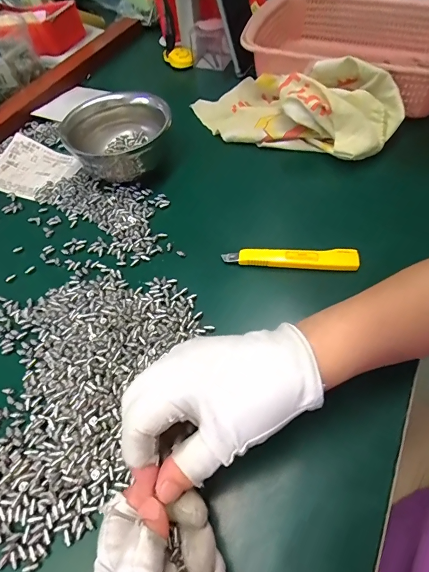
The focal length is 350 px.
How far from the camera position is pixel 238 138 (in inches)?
18.37

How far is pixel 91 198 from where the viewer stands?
0.42 metres

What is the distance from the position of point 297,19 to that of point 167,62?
0.22m

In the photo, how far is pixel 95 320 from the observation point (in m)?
0.32

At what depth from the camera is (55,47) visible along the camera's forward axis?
60.3 cm

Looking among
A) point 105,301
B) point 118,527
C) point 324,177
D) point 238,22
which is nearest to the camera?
point 118,527

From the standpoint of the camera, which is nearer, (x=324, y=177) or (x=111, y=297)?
(x=111, y=297)

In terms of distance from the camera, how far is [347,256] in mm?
342

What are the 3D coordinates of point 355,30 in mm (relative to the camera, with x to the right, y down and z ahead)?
(222, -402, 557)

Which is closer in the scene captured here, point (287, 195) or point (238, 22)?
point (287, 195)

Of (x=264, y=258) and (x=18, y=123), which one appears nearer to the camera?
(x=264, y=258)

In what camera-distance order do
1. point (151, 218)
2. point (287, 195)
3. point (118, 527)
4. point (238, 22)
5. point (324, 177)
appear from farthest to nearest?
point (238, 22) → point (287, 195) → point (324, 177) → point (151, 218) → point (118, 527)

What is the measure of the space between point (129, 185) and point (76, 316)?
185 millimetres

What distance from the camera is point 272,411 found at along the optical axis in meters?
0.20

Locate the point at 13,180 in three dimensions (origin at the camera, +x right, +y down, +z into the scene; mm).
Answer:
(-261, -137, 460)

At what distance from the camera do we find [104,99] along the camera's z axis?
412mm

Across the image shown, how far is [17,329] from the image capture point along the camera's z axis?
1.086 feet

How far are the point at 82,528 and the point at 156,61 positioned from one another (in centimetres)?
67.4

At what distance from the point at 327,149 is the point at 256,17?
292 millimetres

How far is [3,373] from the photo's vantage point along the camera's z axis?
0.31 meters

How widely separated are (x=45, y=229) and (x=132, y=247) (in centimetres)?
11.3

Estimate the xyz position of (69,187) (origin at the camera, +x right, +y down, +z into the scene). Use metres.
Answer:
(-0.180, -0.122, 0.440)

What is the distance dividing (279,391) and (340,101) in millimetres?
352
